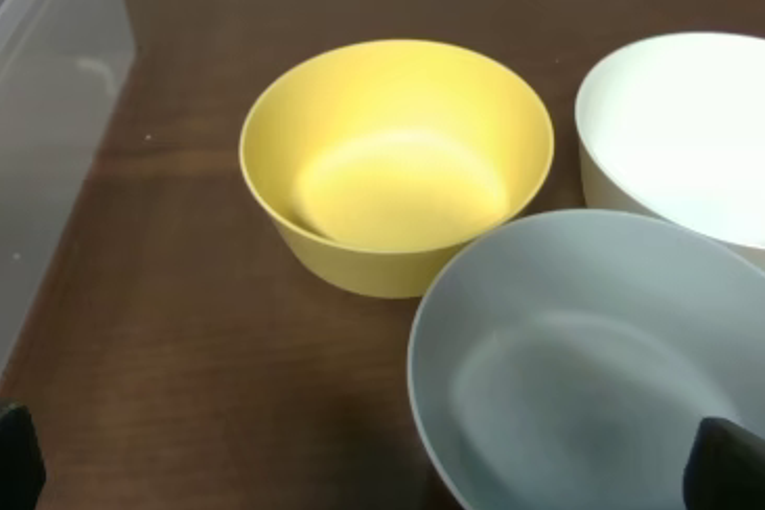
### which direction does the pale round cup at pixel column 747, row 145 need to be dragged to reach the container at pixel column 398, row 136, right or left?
Left.

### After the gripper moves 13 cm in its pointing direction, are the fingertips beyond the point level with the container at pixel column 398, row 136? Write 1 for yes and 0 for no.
0

